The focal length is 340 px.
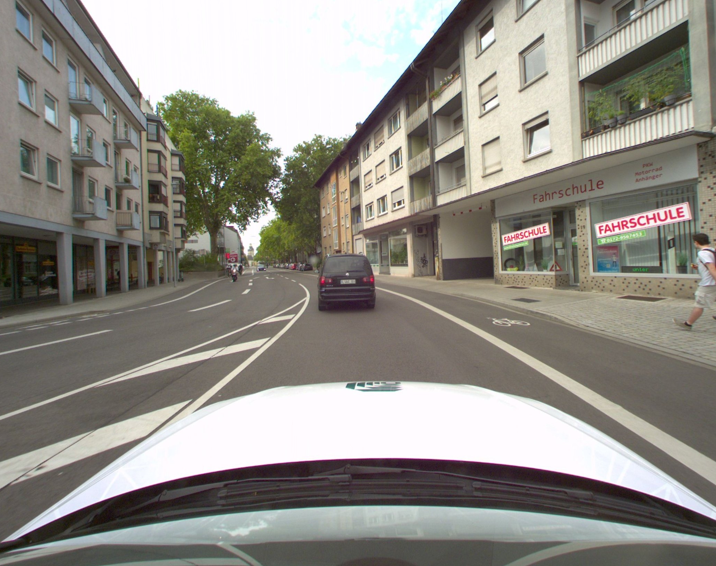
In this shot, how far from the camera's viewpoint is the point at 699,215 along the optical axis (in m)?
7.67

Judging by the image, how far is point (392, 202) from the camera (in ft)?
82.8

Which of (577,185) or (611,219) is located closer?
(611,219)

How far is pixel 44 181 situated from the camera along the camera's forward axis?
14567 mm

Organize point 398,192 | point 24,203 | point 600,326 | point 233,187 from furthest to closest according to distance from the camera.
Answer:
point 233,187, point 398,192, point 24,203, point 600,326

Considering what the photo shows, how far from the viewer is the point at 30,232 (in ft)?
50.6

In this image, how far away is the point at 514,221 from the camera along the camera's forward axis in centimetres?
1391

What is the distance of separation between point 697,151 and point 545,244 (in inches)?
228

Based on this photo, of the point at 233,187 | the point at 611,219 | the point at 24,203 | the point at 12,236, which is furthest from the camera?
the point at 233,187

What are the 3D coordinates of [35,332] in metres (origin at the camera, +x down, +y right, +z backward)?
(1.32, -8.93, -9.80)

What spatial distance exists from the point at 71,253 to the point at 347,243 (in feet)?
80.1

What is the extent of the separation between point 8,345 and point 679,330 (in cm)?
1364

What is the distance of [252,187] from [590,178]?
45425mm

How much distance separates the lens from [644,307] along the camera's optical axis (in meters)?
7.76

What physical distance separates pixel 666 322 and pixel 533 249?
7642 millimetres

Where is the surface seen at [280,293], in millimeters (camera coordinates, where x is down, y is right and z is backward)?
(471, -3946, -17559)

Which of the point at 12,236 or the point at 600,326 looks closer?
the point at 600,326

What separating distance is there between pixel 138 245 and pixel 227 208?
21.6 metres

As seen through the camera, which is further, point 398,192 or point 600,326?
point 398,192

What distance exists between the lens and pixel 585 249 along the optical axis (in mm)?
10611

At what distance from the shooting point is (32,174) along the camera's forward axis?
46.5 ft

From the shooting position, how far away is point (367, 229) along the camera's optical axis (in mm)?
30823

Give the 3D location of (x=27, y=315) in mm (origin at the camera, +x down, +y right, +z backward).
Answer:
(1184, -12551, -13381)
